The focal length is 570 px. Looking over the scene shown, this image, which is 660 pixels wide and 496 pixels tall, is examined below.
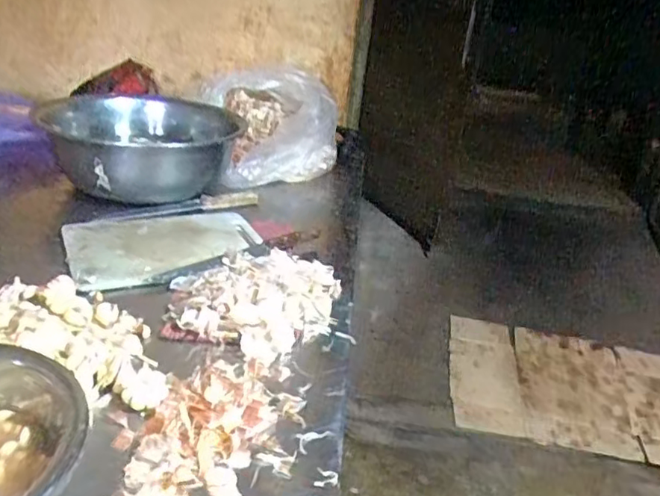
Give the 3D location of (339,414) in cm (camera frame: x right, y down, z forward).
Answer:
(1.1, 20.4, 69.4)

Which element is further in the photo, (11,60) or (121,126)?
(11,60)

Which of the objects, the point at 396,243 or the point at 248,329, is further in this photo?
the point at 396,243

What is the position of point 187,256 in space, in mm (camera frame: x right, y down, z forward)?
(-254, 15, 1005)

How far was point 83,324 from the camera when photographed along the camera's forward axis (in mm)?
754

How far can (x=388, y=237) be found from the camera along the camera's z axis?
2402 millimetres

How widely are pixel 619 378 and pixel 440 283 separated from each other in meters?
0.73

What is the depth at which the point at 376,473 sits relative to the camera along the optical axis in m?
1.58

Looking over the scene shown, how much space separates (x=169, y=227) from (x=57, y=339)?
1.329 ft

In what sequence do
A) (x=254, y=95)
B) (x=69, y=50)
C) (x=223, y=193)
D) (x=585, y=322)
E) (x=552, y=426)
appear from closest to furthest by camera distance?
(x=223, y=193)
(x=254, y=95)
(x=69, y=50)
(x=552, y=426)
(x=585, y=322)

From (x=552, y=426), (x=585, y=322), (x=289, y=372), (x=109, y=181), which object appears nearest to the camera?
(x=289, y=372)

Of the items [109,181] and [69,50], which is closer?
[109,181]

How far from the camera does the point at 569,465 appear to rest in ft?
5.65

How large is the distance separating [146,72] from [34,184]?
625mm

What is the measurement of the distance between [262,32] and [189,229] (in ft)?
2.47

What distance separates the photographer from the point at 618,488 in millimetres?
1603

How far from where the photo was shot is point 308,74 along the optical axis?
159.4 centimetres

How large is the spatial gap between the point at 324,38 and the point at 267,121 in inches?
12.92

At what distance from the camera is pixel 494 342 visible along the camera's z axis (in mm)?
2175

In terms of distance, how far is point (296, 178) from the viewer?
141.4 centimetres

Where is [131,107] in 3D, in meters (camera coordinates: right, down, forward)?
(-0.458, -0.324, 1.304)

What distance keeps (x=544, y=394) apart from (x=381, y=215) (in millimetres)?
998

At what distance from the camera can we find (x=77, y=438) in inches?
19.30
